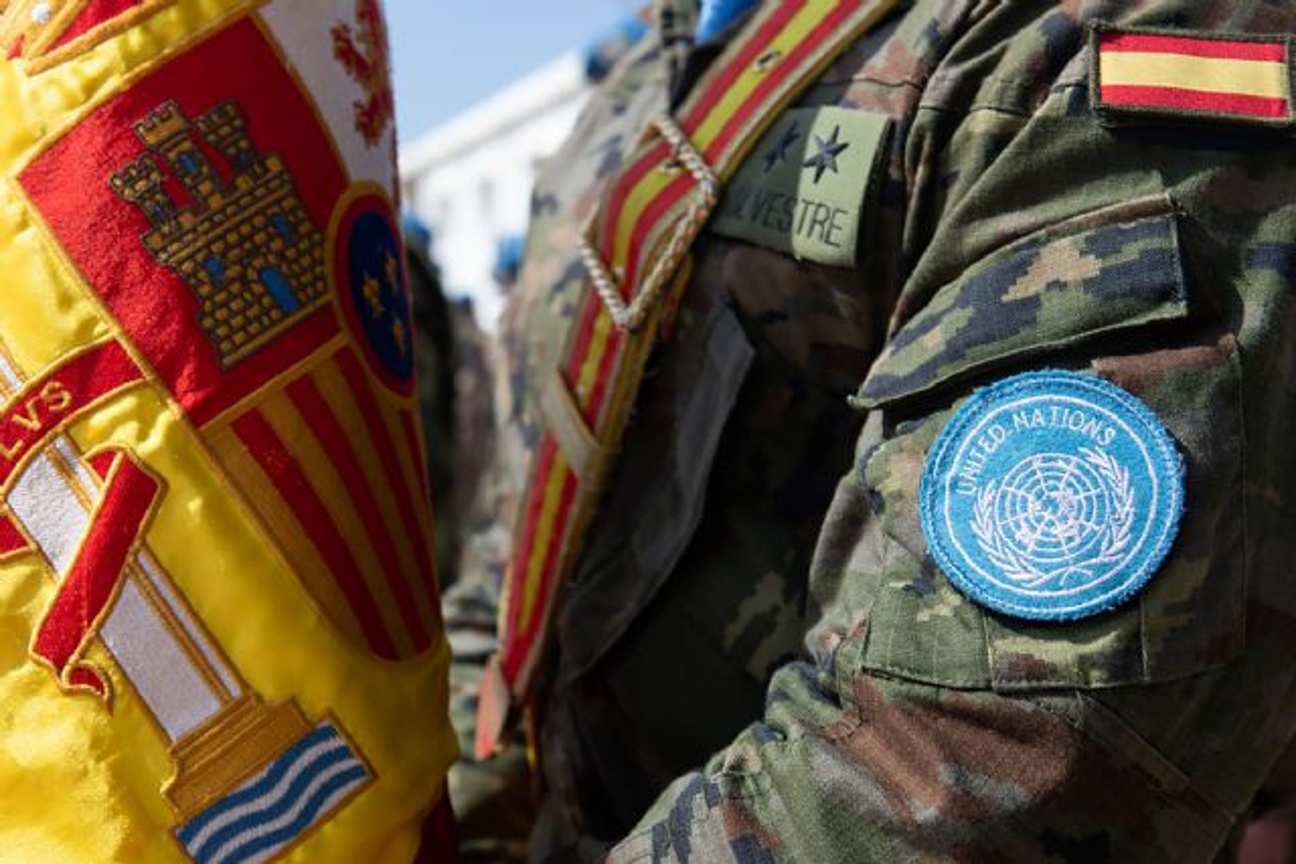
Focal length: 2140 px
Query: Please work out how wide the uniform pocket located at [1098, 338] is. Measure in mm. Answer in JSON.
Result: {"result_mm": 152}
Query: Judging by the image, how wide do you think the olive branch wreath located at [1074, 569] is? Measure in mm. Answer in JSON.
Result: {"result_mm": 48}
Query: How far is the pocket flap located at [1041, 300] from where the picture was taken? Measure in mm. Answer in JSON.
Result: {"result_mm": 691}
